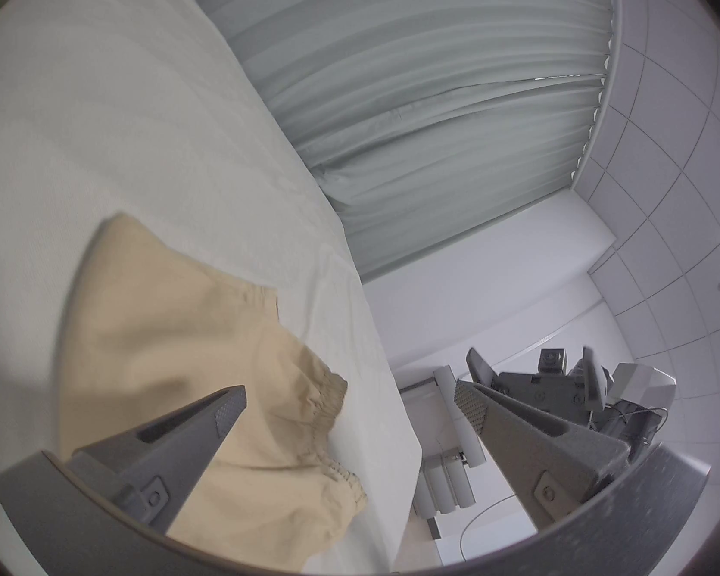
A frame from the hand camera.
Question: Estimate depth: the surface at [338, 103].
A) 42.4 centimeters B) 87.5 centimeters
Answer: B

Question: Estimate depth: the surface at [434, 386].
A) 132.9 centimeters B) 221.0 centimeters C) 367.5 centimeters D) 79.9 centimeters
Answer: B

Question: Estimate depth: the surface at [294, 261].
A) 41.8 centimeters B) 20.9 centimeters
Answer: A

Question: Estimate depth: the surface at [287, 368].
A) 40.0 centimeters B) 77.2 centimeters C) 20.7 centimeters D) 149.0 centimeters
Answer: C

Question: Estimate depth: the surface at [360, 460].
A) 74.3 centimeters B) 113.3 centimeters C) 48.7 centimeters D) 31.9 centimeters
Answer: D

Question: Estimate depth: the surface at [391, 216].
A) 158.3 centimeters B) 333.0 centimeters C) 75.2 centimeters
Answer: A

